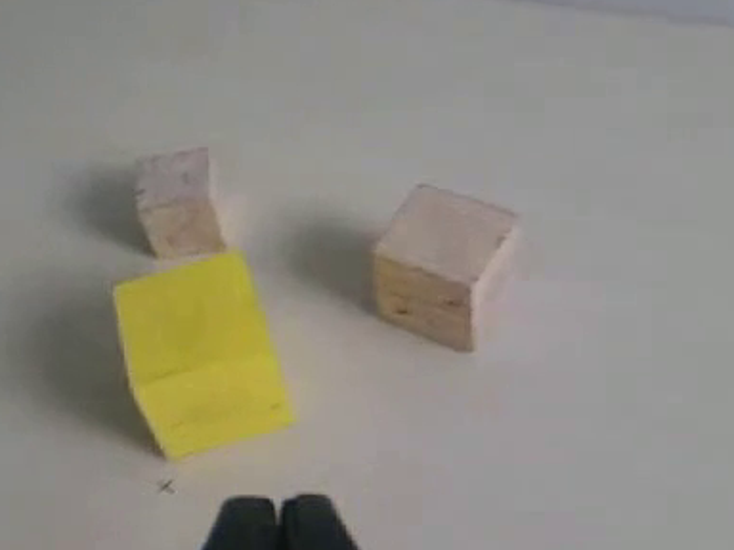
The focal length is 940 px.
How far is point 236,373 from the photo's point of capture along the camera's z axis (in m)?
0.383

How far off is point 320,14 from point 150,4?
0.409ft

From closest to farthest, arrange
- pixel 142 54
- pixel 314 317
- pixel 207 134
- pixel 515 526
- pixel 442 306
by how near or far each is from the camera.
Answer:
pixel 515 526 → pixel 442 306 → pixel 314 317 → pixel 207 134 → pixel 142 54

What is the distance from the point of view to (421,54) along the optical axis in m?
0.592

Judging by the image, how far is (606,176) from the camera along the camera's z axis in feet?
1.673

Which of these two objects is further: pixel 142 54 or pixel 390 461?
pixel 142 54

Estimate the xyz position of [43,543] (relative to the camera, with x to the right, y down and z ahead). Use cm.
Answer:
(-14.0, 11.7, 39.5)

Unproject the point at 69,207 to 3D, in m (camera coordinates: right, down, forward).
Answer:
(-0.171, -0.039, 0.531)

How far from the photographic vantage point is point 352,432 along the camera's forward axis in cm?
42.0

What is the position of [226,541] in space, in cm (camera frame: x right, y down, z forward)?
(-1.5, 2.9, 10.1)

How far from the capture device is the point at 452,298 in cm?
41.6

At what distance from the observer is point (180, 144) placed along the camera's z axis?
55.8 cm

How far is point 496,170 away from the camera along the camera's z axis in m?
0.520

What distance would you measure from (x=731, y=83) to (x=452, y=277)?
0.238 meters

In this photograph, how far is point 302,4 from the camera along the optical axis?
64.0 cm

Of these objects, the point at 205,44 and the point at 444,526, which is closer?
the point at 444,526

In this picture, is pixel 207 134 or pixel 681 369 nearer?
pixel 681 369

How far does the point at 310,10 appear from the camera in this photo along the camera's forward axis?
24.95 inches

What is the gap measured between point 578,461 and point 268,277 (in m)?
0.176

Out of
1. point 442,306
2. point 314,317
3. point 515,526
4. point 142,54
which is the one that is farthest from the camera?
point 142,54

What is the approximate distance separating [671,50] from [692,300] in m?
0.185

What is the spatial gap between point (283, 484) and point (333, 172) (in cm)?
19.5

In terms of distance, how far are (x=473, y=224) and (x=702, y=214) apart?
5.16 inches
